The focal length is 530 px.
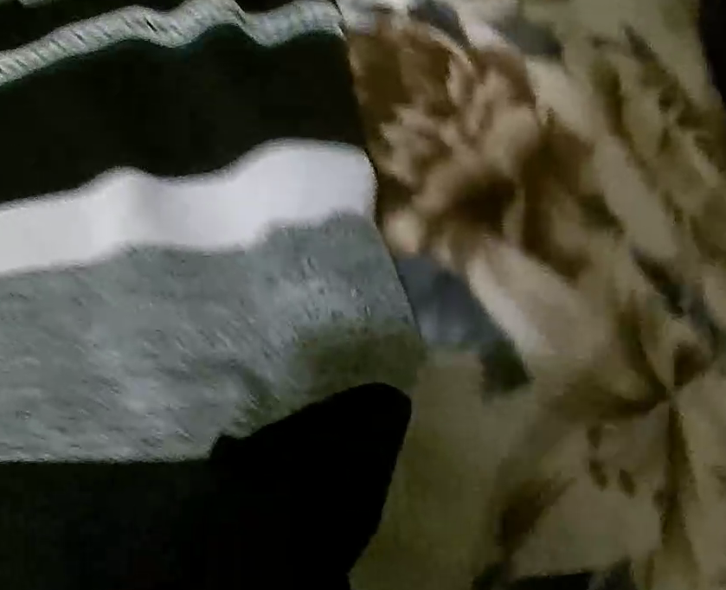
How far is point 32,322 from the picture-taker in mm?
148

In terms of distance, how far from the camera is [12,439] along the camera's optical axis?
0.135 m

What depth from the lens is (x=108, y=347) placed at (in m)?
0.151

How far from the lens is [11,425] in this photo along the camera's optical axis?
0.447 feet

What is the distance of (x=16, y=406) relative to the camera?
0.454 feet

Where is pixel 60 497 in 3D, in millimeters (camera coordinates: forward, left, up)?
(131, 90, -57)

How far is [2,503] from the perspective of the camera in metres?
0.126

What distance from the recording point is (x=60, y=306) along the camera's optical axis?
0.151 meters

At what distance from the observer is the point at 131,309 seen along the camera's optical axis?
0.157 meters

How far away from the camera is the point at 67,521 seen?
12.8cm
